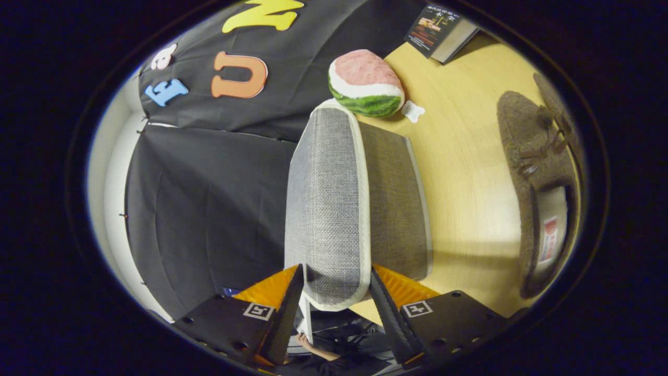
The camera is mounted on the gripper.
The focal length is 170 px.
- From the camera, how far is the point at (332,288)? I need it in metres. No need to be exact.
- 0.12 m
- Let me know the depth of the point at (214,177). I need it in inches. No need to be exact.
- 33 in
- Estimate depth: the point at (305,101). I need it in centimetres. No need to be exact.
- 70 cm
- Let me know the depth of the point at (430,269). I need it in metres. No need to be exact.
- 0.21 m
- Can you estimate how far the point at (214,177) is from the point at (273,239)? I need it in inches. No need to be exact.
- 24 in
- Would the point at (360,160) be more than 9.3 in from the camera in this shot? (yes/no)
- no
